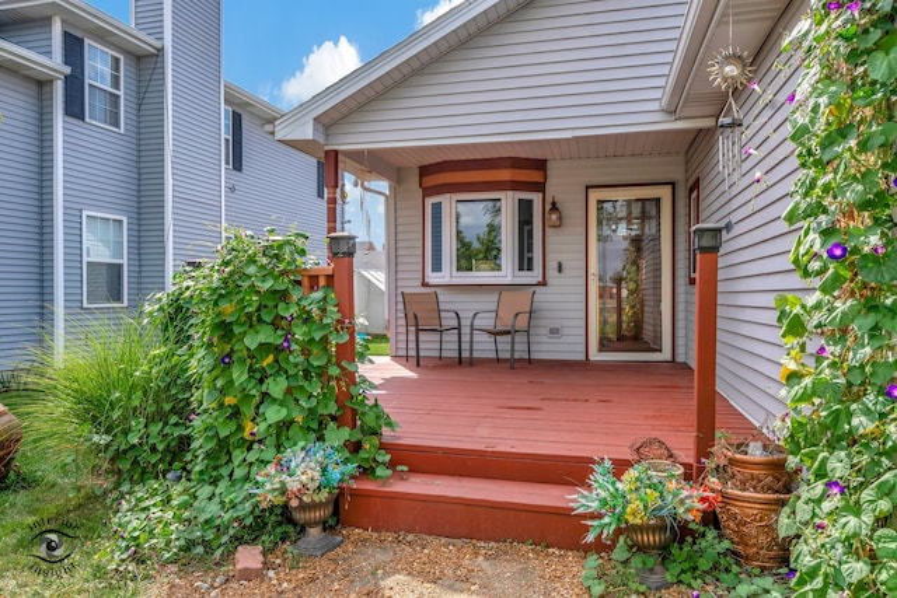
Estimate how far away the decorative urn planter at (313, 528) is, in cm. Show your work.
Endpoints: (312, 500), (319, 556)
Actual size ≈ 27.2 cm
Size in the image = √((319 − 312)² + (556 − 500)²) = 56 px
Focal length ≈ 560 px
Depth = focal length × actual size ÷ size in the image = 560 × 27.2 ÷ 56 = 272.0 cm
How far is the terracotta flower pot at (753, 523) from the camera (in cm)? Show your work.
Endpoints: (752, 493), (752, 566)
Actual size ≈ 29.0 cm
Size in the image = 566 − 493 = 73 px
Depth = focal length × actual size ÷ size in the image = 560 × 29.0 ÷ 73 = 222.5 cm
